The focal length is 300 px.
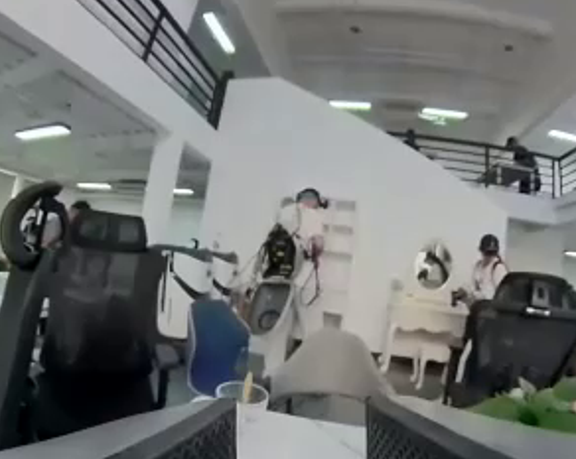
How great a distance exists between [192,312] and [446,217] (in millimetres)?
2997

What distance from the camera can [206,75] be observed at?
384.3 centimetres

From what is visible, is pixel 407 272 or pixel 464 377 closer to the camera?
pixel 464 377

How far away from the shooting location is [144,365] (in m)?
1.122

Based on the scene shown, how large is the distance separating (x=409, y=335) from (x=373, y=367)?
2.056m

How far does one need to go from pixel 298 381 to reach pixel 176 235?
193.24 inches

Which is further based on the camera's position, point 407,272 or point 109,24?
point 407,272

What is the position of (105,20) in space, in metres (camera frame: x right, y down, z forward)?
(-1.639, -1.907, 2.196)

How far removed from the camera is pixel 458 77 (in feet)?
18.697

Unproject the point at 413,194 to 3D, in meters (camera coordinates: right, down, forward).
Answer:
(1.437, -0.424, 3.280)

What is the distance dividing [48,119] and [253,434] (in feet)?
14.817

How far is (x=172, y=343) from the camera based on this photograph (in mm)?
2390

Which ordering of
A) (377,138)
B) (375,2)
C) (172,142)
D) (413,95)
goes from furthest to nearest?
(413,95) > (375,2) > (377,138) > (172,142)

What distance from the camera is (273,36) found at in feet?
17.003

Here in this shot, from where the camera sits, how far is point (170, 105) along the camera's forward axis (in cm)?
296.0

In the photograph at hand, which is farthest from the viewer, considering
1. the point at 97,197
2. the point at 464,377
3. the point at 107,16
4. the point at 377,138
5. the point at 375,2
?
the point at 97,197

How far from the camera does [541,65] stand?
4496 mm

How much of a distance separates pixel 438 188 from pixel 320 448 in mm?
3418

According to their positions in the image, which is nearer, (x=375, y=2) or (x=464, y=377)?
(x=464, y=377)

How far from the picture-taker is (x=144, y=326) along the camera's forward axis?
3.800ft

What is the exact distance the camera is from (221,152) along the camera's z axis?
12.536 ft

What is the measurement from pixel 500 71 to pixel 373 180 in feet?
15.737

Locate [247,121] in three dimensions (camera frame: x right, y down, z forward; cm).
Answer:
(-53.4, -143.4, 383.9)
